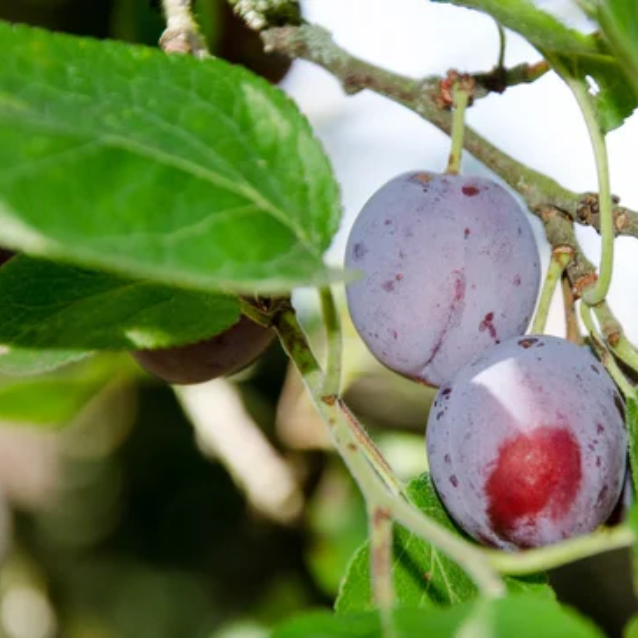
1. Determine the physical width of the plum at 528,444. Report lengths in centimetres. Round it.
Roughly 4 cm.
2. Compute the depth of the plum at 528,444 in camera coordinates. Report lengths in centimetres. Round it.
The camera is 29 cm from the plum at 528,444.
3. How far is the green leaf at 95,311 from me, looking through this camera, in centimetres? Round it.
Estimated at 32 cm.
